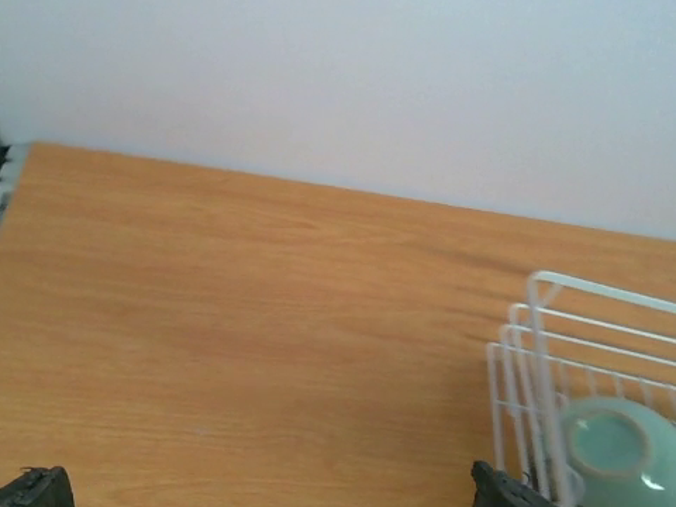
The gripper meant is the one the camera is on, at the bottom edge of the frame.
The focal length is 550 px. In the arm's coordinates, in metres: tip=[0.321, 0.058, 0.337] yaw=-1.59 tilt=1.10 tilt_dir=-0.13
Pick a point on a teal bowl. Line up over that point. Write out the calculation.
Teal bowl: at (641, 472)
Spot straight below the gripper: below the picture
Gap right in the picture ≈ 0.308 m
Gap up in the picture ≈ 0.105 m
Picture right, in the arm's axes = (cos(yaw), sin(yaw)) = (cos(-1.59), sin(-1.59)) = (-0.019, -1.000)
Picture up, in the arm's axes = (-sin(yaw), cos(yaw)) = (1.000, -0.019)
Move = gap right · picture right + gap up · picture up = 0.308 · (-0.019, -1.000) + 0.105 · (1.000, -0.019) = (0.099, -0.310) m
New position = tip + move = (0.321, 0.058) + (0.099, -0.310) = (0.420, -0.252) m
Length of the move = √(0.099² + (-0.310)²) = 0.325 m
Lined up already (within 0.02 m)? 0.325 ≥ 0.02, so no
